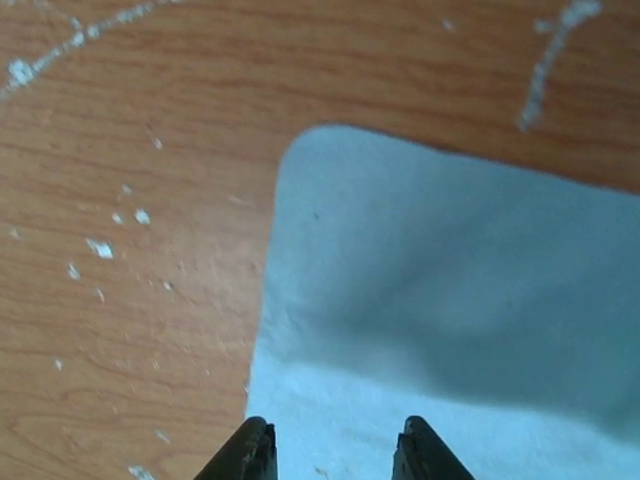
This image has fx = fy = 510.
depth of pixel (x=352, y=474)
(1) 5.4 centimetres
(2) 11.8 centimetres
(2) 11.8 centimetres

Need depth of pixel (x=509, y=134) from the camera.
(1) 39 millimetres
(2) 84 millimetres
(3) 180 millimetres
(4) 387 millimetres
(2) 84 millimetres

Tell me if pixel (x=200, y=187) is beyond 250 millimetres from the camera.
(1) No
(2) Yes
(1) No

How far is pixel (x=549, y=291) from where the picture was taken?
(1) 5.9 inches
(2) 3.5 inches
(2) 3.5 inches

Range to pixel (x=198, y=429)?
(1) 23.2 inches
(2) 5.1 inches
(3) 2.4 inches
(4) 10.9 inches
(2) 5.1 inches

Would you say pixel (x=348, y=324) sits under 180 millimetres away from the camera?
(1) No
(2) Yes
(2) Yes

